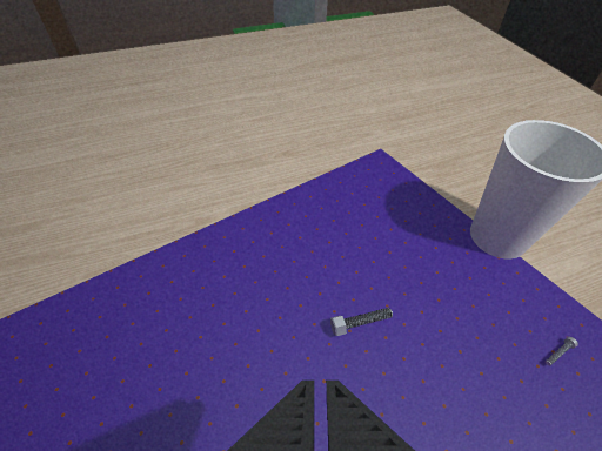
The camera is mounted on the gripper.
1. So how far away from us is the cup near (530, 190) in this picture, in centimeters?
25.3
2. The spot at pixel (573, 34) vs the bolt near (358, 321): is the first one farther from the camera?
Yes.
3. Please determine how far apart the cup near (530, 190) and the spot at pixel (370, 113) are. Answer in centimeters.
24.6
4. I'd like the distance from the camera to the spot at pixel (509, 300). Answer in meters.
0.289
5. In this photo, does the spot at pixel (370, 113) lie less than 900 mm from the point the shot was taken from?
Yes.
